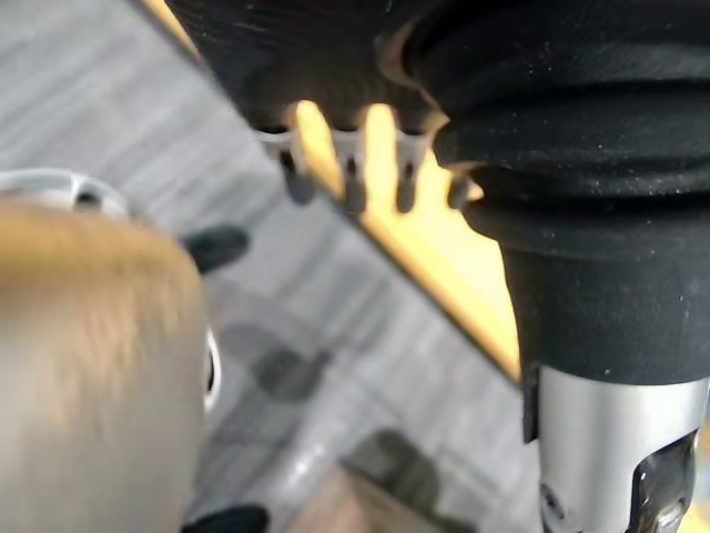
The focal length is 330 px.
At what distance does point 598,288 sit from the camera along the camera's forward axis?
0.063 metres

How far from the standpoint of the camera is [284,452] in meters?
0.539

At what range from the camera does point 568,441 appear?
3.31 inches

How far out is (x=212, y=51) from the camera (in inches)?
3.28

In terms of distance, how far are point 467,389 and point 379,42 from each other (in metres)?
0.706

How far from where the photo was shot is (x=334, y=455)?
22.37 inches

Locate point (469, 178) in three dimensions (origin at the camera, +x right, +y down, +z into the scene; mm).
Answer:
(23, -22, 75)

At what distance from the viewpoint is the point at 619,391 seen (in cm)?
6.9

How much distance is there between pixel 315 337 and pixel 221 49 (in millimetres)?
519

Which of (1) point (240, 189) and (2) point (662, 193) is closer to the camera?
(2) point (662, 193)

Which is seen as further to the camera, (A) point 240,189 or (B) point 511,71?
(A) point 240,189

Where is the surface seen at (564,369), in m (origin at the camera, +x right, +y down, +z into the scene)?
(0.044, 0.020, 0.075)

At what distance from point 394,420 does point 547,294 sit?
603 millimetres

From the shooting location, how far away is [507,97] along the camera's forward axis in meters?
0.057

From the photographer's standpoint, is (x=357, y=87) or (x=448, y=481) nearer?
(x=357, y=87)

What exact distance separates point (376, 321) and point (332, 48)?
0.558 meters

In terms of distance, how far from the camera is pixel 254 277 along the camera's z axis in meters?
0.543

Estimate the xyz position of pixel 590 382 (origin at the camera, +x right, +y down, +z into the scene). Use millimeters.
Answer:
(48, 23, 72)

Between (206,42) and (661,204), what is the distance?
98mm

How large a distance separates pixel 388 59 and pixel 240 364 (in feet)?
1.722

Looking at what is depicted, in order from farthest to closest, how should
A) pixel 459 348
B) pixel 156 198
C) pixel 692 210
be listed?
pixel 459 348 > pixel 156 198 > pixel 692 210

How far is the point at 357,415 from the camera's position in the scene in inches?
23.21

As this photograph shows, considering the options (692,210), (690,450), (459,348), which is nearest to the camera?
(692,210)
